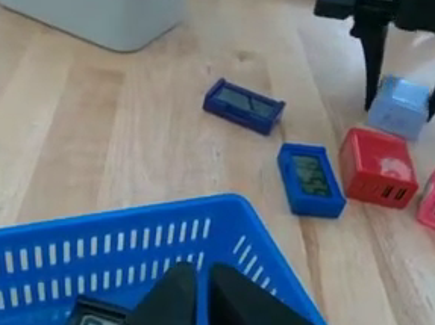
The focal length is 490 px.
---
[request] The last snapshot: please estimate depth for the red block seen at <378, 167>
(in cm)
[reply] I'd say 35.2 centimetres.
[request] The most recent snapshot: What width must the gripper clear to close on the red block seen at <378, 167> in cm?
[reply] 5.4 centimetres wide.
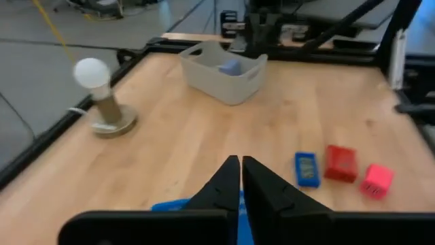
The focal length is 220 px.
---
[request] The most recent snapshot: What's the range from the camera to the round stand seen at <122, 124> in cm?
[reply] 46.2 centimetres, roughly.
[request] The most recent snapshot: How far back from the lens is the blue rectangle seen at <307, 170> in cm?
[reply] 36.6 centimetres.
